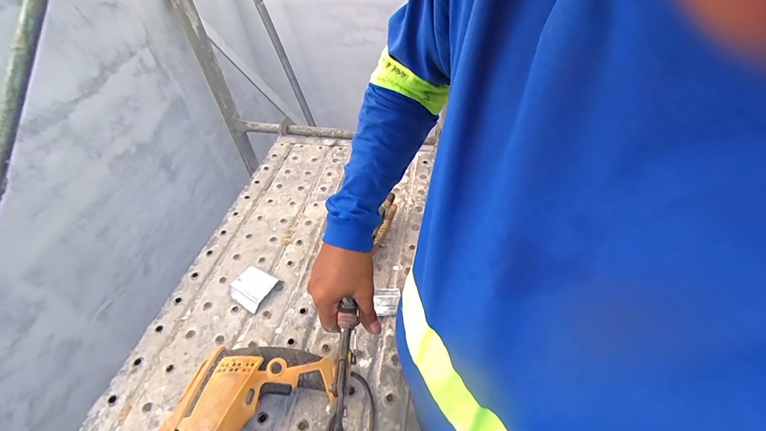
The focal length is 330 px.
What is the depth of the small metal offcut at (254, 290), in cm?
54.6
